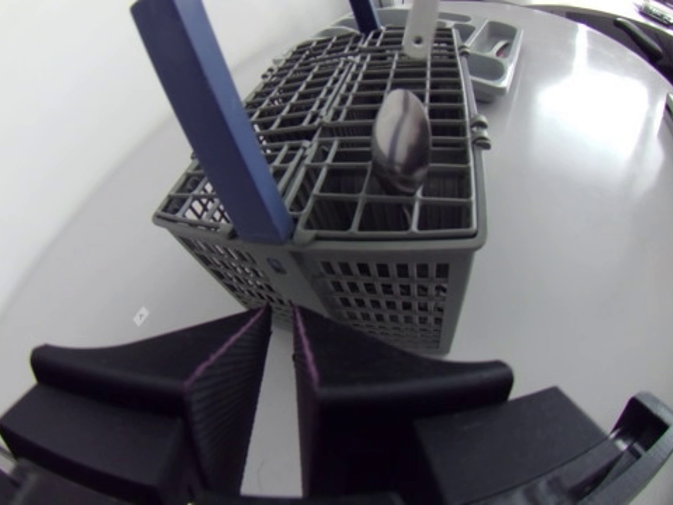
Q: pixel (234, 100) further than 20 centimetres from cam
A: No.
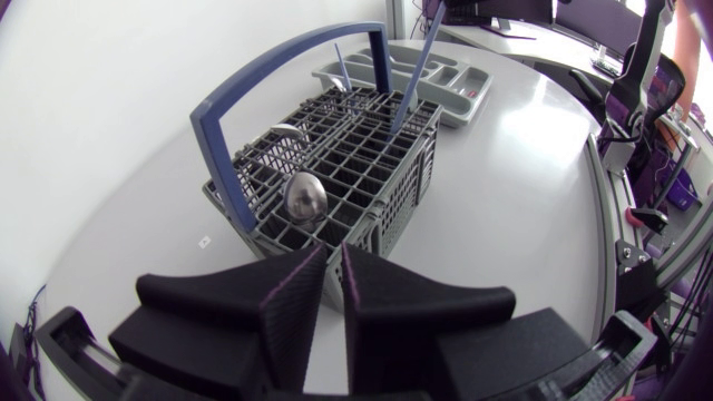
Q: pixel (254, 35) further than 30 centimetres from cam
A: Yes.
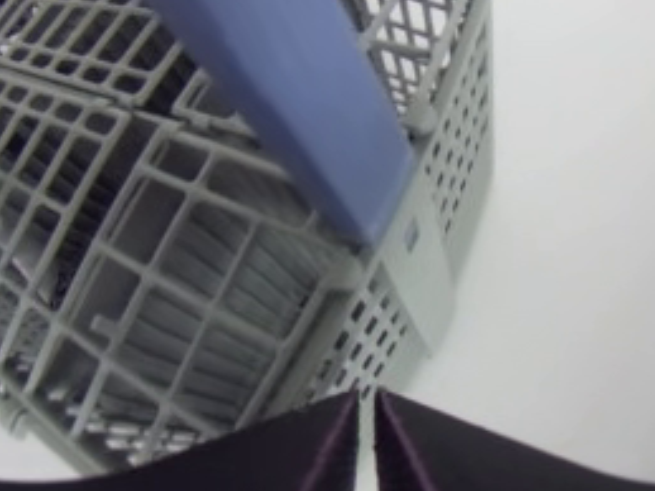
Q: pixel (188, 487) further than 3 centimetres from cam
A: Yes.
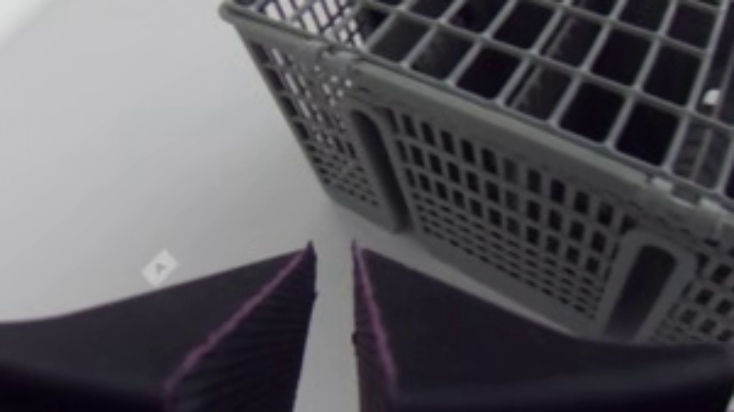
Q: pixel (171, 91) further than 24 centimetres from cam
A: Yes.
